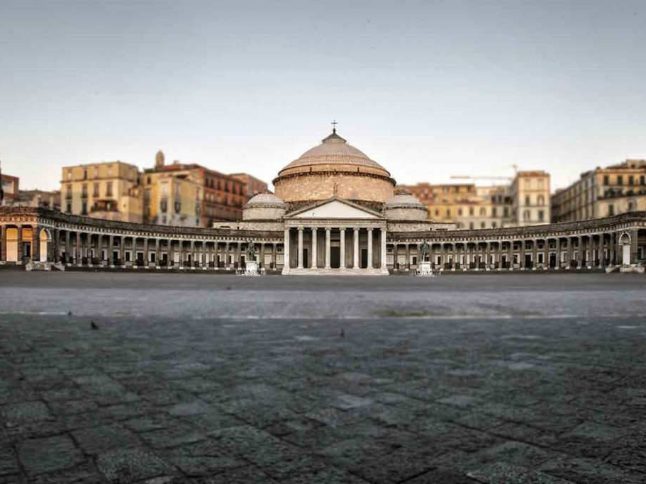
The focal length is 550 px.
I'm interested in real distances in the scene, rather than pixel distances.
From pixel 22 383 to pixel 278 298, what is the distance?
12.6 meters

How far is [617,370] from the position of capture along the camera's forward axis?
5432mm

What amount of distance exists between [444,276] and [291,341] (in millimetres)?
48650

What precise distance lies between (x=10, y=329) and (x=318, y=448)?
23.8 ft

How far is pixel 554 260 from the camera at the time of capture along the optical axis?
72033mm

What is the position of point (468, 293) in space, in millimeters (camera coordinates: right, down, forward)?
(5484, 1956, 20784)

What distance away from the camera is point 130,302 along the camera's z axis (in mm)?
15261

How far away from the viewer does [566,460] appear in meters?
2.97

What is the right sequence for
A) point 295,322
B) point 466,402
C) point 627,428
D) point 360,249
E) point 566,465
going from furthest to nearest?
point 360,249 > point 295,322 > point 466,402 > point 627,428 > point 566,465

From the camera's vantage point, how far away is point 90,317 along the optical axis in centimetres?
1098

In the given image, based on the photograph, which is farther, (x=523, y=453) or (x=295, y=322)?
(x=295, y=322)

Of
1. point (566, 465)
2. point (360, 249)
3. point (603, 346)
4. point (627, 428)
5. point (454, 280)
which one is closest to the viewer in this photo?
point (566, 465)

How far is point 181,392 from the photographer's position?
15.0ft

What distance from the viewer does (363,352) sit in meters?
6.67

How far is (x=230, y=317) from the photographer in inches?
430

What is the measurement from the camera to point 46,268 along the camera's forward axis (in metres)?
53.9

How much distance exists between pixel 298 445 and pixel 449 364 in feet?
9.70

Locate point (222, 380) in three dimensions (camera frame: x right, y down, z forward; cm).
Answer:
(-91, 126, 505)

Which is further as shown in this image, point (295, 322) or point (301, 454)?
point (295, 322)

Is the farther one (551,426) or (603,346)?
(603,346)

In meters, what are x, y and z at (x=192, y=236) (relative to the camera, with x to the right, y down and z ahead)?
(-18.05, -0.77, 77.38)

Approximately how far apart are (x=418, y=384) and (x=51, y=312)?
9.67 meters

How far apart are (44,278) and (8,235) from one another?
93.7 feet
